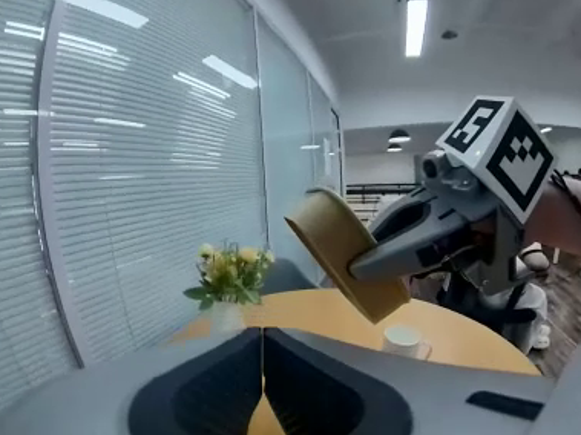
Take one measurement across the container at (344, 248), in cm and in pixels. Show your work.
Real span ~ 5.1 cm
Edges: (325, 271), (371, 236)
Apparent span = sqrt((371 - 325)**2 + (271 - 236)**2) = 58 px
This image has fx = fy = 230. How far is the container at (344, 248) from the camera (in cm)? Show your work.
Distance = focal length * real span / apparent span = 230 * 5.1 / 58 = 20.2 cm
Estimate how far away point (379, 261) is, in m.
0.17
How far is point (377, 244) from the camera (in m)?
0.18
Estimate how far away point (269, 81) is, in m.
1.40
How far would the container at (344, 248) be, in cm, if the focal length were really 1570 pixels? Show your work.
Distance = focal length * real span / apparent span = 1570 * 5.1 / 58 = 138.1 cm
